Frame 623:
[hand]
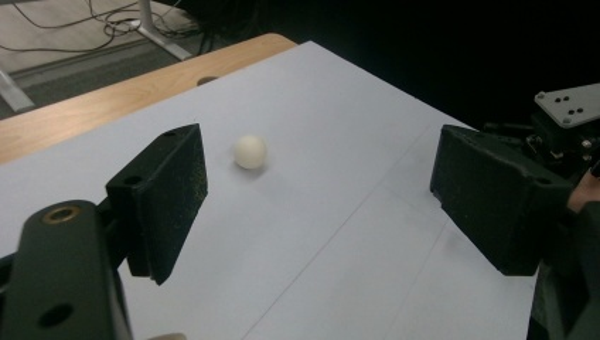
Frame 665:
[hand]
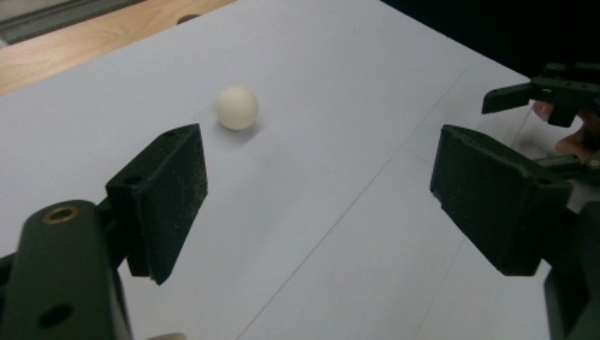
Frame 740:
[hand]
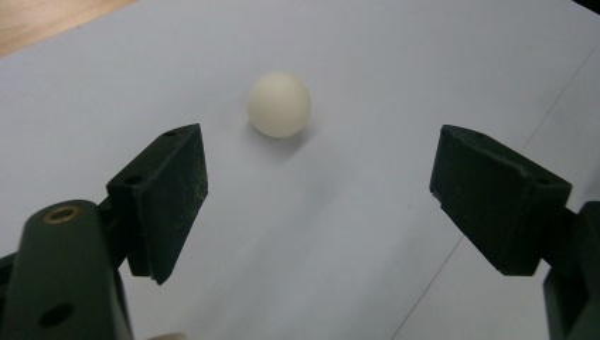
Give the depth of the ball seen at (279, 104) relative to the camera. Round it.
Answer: About 0.18m from the camera.
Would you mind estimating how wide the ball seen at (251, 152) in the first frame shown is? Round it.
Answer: I'd say 0.04m.
